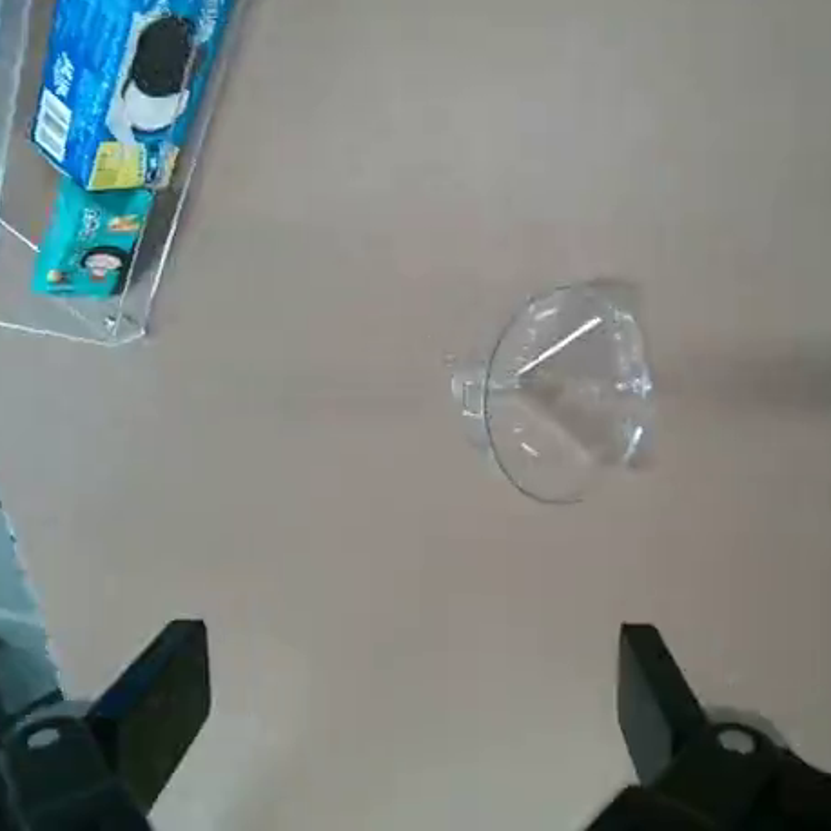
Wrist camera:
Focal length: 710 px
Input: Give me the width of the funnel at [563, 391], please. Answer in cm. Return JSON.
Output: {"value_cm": 11.8}
